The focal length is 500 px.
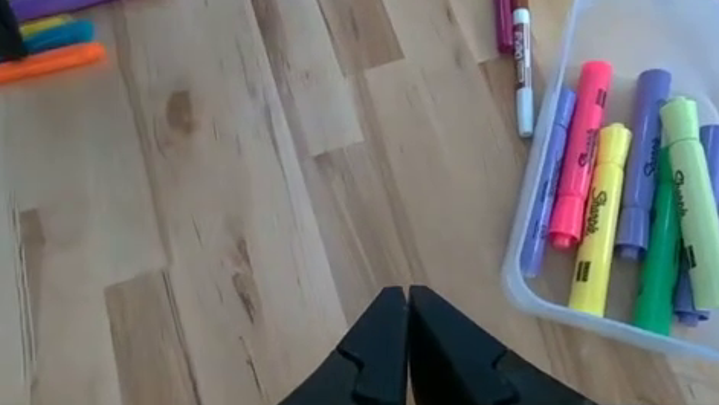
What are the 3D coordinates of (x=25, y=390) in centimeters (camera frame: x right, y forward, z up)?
(-18.7, 27.2, -10.5)

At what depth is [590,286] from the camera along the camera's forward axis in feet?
0.866

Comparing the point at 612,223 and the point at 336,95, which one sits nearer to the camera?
the point at 612,223

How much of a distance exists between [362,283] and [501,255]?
8.2 centimetres

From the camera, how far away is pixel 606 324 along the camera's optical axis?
9.40 inches

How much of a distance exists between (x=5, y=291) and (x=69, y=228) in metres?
0.050

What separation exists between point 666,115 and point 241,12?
27.9cm

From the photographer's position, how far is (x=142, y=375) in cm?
27.3

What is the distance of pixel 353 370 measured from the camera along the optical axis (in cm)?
6.7

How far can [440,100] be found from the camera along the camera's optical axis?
0.322 m

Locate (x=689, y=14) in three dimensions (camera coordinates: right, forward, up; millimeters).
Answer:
(179, 269, 102)

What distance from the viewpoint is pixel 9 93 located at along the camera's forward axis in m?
0.334

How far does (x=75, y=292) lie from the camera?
289 mm

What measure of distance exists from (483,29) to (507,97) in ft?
0.174

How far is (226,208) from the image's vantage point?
11.92 inches

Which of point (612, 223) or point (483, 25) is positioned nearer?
point (612, 223)

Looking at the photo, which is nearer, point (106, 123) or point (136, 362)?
point (136, 362)
